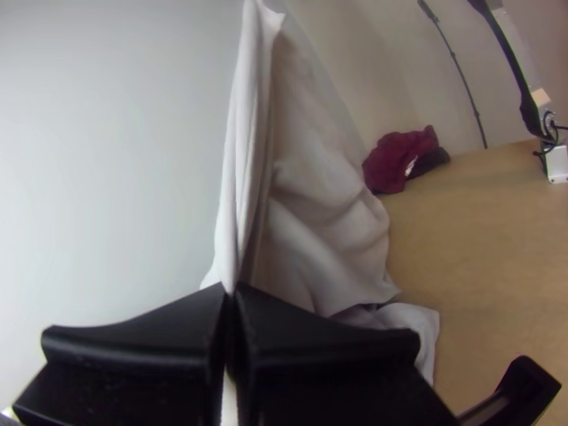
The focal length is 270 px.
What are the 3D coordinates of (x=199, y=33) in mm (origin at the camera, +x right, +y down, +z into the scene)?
(-247, -603, 733)

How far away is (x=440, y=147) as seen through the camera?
681 millimetres

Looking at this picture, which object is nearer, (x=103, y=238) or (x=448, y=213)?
(x=448, y=213)

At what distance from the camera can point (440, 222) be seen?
43.3 centimetres

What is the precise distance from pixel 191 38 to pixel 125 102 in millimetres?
328

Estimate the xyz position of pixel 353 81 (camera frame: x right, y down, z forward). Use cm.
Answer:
(36.7, -63.2, 120.0)

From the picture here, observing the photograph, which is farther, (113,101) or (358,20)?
(358,20)

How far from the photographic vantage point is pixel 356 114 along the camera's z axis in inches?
48.01

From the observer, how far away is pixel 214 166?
0.728 meters

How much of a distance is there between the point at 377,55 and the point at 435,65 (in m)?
0.422

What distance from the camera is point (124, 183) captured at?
1.897 ft

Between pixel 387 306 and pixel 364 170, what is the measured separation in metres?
0.517

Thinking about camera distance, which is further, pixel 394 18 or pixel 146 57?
pixel 394 18

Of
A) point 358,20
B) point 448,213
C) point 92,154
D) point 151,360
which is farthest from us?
point 358,20

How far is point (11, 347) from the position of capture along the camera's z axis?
0.344 m

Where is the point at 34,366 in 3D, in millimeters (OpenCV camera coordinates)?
(-591, 392, 374)

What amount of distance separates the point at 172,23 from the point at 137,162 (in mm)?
504

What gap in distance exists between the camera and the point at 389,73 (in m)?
1.413

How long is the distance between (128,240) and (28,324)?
35.4 centimetres

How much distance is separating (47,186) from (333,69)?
4.018 ft

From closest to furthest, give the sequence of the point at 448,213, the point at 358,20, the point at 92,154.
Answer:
1. the point at 448,213
2. the point at 92,154
3. the point at 358,20

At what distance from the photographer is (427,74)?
142.3 centimetres

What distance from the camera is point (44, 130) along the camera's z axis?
0.455 m
